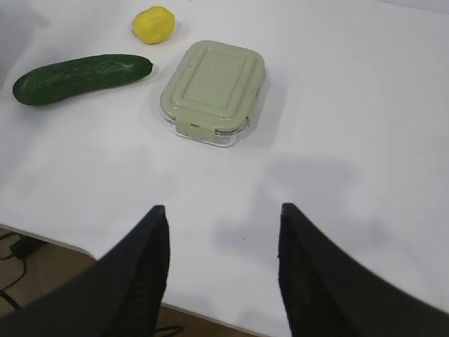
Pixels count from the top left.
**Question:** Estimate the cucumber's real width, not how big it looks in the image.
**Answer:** 4.1 centimeters

